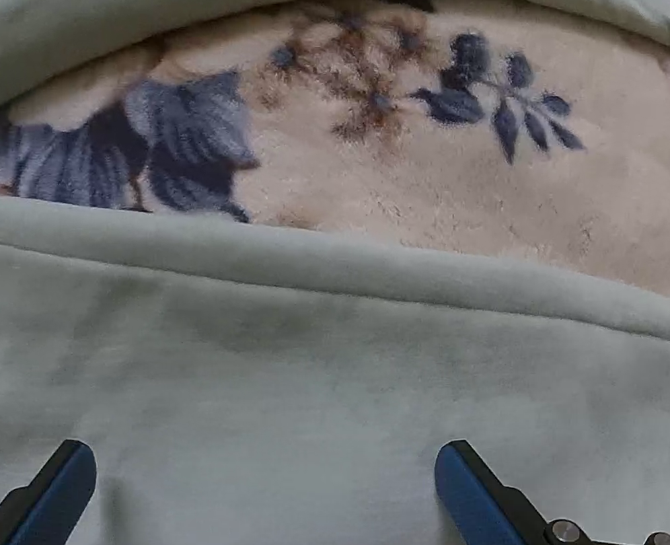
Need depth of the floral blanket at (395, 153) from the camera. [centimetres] 11.4 cm
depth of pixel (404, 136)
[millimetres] 115 mm
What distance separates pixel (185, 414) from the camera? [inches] 3.9 in
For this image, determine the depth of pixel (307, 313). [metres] 0.105 m
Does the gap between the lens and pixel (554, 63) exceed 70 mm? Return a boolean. True
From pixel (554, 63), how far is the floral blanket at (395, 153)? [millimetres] 79 mm
